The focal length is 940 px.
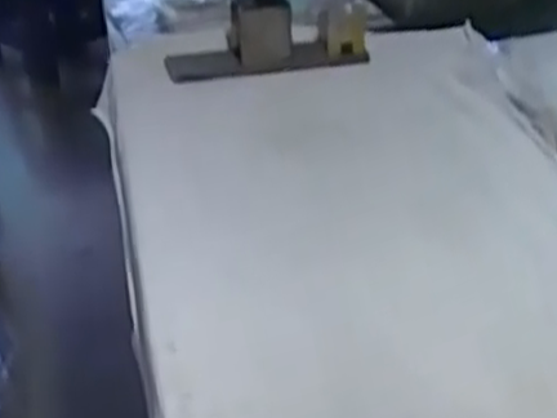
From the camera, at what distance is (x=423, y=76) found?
99.2 centimetres

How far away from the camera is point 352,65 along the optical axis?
98.0cm

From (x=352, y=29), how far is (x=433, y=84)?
123mm

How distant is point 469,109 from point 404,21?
186 mm

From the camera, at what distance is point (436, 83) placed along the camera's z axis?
39.07 inches

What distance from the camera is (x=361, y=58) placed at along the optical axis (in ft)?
3.168

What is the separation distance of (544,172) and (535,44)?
0.415 feet

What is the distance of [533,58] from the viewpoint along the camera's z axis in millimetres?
875

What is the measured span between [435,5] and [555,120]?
0.339 metres

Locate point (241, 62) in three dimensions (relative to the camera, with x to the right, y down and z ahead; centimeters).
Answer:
(-3.7, -14.8, 96.2)

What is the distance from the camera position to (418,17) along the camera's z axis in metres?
1.079

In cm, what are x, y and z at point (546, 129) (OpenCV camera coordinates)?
(23.9, -7.1, 83.2)

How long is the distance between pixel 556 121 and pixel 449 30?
0.315 metres

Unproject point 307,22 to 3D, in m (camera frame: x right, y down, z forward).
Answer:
(0.031, -0.199, 1.011)

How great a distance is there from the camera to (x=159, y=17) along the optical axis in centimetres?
104.8

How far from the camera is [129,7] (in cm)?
107.8

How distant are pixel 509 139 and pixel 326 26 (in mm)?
215

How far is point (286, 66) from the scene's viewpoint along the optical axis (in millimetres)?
991
